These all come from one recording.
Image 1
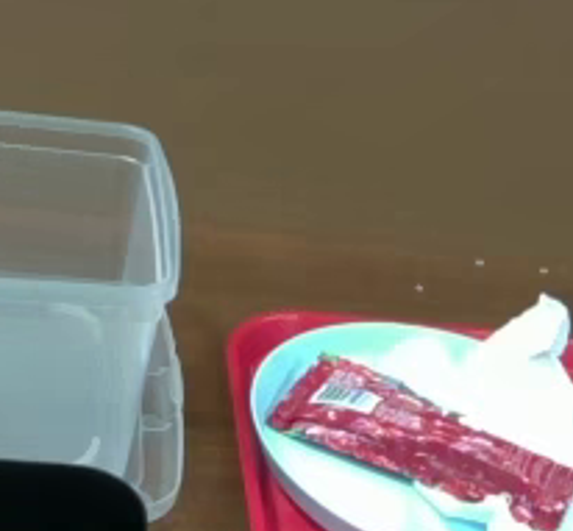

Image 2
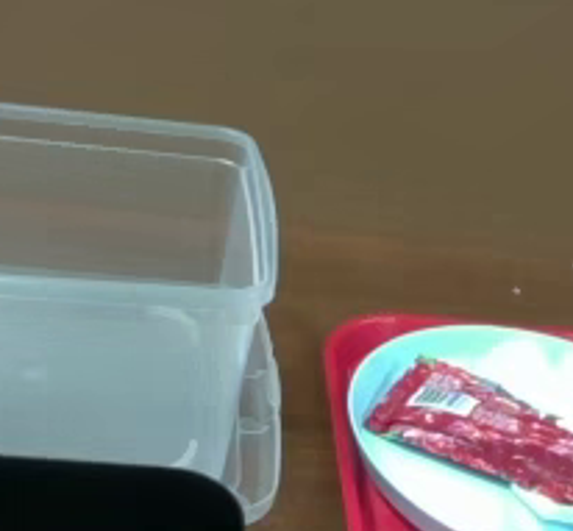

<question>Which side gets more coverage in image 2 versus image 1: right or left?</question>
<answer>Left</answer>
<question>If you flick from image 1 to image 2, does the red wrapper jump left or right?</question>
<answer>Right</answer>
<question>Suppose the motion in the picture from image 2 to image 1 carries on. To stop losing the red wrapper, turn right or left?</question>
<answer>Left</answer>
